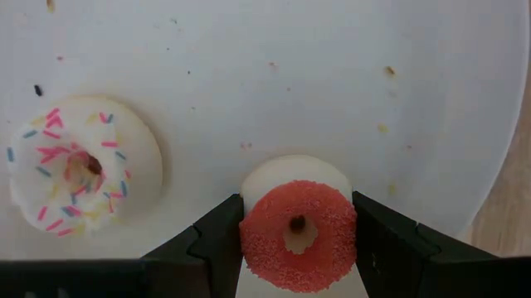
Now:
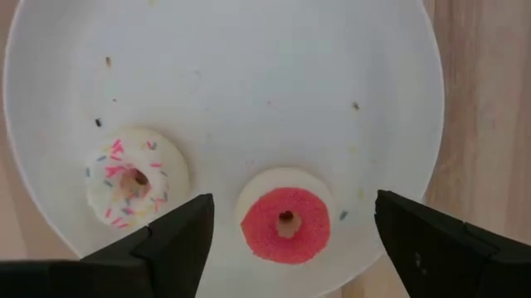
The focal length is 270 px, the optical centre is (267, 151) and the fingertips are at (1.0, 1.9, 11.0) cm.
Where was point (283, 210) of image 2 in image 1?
[293, 214]
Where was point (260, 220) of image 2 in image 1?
[261, 229]
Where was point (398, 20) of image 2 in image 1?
out of view
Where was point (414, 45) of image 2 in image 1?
out of view
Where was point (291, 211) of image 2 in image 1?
[303, 216]
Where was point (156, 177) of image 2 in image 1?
[111, 162]
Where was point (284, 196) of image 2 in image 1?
[295, 194]
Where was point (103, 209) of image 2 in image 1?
[35, 209]
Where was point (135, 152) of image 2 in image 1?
[80, 126]
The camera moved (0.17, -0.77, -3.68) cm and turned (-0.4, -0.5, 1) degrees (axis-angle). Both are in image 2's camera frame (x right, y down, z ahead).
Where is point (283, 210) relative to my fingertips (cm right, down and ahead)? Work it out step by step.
Match in image 1: (293, 214)
Lens distortion: small, but there's too little parallax to triangulate reliably
Depth ~ 12.1 cm
Right of the camera = (x - centre x) * depth / focal length = (283 - 267) * 12.1 / 270 = 0.7 cm
Down from the camera = (y - centre y) * depth / focal length = (210 - 151) * 12.1 / 270 = 2.6 cm
From the fingertips = (right, down, depth) - fingertips = (0.7, 2.6, 12.1) - (1.0, 1.9, 11.0) = (-0.3, 0.7, 1.1) cm
Would closing now pinch that exact spot? maybe
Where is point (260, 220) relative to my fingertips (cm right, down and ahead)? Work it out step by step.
Match in image 1: (261, 229)
Lens distortion: small
Corrected for the turn = (261, 229) rotated by (0.4, 0.5, -1) degrees = (265, 227)
Shift in y = 227 - 220 = 7 px, too small to triangulate
Depth ~ 12.1 cm
Right of the camera = (x - centre x) * depth / focal length = (260 - 267) * 12.1 / 270 = -0.3 cm
Down from the camera = (y - centre y) * depth / focal length = (220 - 151) * 12.1 / 270 = 3.1 cm
From the fingertips = (right, down, depth) - fingertips = (-0.3, 3.1, 12.1) - (1.0, 1.9, 11.0) = (-1.3, 1.2, 1.1) cm
Would closing now pinch that exact spot? maybe
